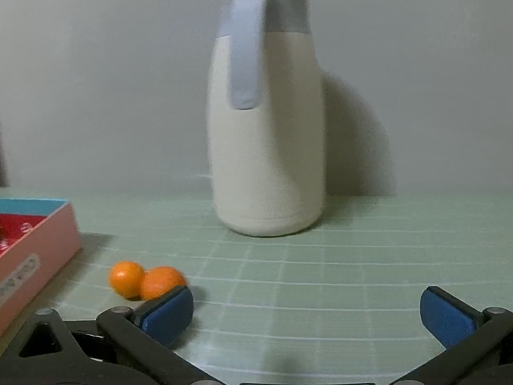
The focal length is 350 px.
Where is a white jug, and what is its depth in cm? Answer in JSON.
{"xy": [270, 150], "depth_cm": 33.2}
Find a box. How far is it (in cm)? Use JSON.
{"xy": [13, 227], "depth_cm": 32.7}
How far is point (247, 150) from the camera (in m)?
0.33
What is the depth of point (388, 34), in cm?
42.3
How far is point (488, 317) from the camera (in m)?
0.09
